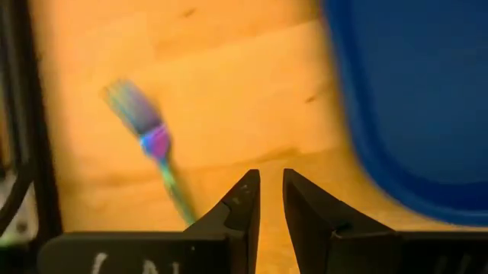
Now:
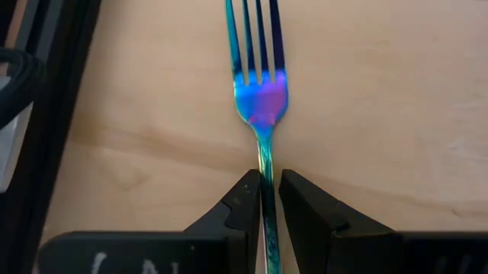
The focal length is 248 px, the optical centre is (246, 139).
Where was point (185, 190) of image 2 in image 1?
[134, 197]
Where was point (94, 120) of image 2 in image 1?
[77, 178]
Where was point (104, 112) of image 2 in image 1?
[80, 172]
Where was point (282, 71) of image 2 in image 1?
[156, 118]
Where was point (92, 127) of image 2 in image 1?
[77, 182]
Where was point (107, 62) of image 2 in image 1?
[70, 144]
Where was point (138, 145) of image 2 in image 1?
[103, 183]
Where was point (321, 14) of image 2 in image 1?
[167, 78]
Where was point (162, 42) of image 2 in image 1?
[94, 123]
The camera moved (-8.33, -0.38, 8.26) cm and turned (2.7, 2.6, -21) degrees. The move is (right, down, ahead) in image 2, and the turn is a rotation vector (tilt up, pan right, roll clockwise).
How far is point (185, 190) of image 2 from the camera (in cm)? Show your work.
In image 1: (134, 197)
Lens distortion: small
Corrected for the turn = (134, 197) rotated by (-2.7, -2.6, 21) degrees = (103, 163)
Shift in x = 103 - 185 = -82 px
Pixels from centre = 103 - 246 = -143 px
Depth = (focal length · move right - pixels from centre · move ahead) / shift = (248 · (-8.33) - (-143) · 8.26) / (-82) = (-2065.84 - (-1181.18)) / (-82) = -884.66 / (-82) = 10.8 cm
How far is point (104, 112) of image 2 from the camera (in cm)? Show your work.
In image 1: (80, 172)
Lens distortion: small
Corrected for the turn = (80, 172) rotated by (-2.7, -2.6, 21) degrees = (60, 119)
Shift in x = 60 - 104 = -44 px
Pixels from centre = 60 - 246 = -186 px
Depth = (focal length · move right - pixels from centre · move ahead) / shift = (248 · (-8.33) - (-186) · 8.26) / (-44) = (-2065.84 - (-1536.36)) / (-44) = -529.48 / (-44) = 12.0 cm
